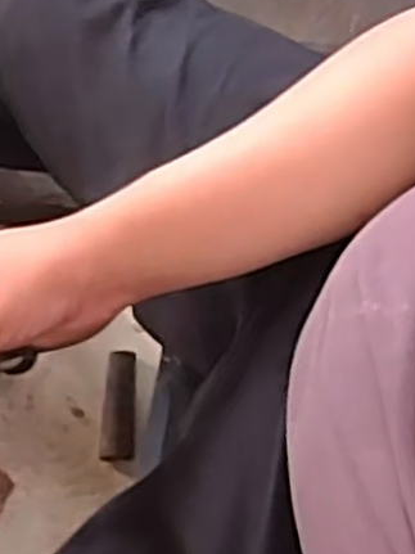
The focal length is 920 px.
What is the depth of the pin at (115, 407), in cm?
89.8
